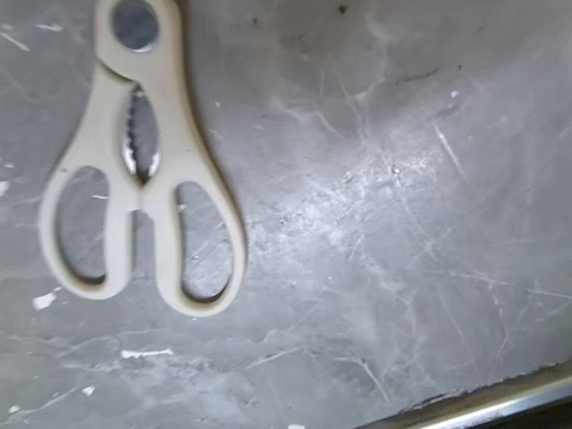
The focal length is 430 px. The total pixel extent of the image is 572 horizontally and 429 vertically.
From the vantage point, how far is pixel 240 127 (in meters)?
0.16

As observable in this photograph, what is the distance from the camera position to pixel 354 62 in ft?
0.50

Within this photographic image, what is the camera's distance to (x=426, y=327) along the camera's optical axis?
19.8cm

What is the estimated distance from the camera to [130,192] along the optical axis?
7.02 inches

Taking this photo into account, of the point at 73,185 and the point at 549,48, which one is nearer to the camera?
the point at 549,48

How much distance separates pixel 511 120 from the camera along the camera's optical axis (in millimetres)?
158

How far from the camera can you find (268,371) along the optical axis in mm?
215

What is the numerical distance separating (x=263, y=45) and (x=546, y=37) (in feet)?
0.30

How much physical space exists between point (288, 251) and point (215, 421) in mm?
109

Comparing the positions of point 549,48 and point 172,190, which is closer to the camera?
point 549,48

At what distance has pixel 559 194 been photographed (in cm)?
16.9

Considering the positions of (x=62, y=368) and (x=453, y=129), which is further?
(x=62, y=368)

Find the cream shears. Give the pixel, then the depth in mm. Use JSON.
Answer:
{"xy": [143, 160], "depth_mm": 172}

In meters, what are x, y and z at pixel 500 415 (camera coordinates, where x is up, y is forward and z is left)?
(-0.088, 0.210, -0.100)

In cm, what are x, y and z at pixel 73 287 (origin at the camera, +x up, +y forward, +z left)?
(-3.3, 20.1, 10.3)

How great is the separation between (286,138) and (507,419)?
0.527ft

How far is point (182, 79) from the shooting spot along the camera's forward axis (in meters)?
0.16
